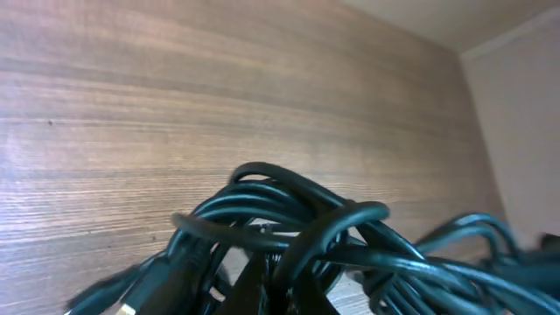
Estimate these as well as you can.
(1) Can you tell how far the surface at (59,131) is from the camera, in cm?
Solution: 26.2 cm
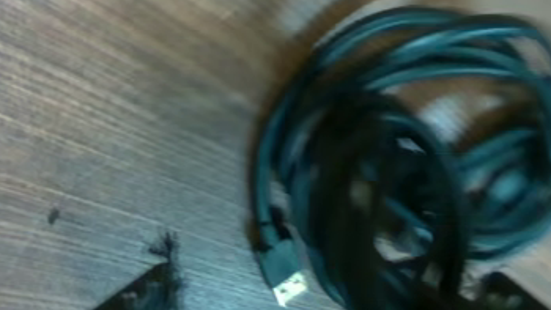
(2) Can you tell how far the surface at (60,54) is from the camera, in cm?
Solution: 12.6 cm
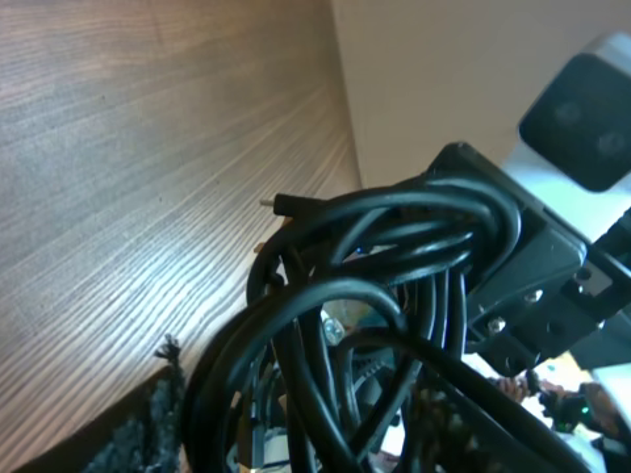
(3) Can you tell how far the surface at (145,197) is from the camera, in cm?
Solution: 34.9 cm
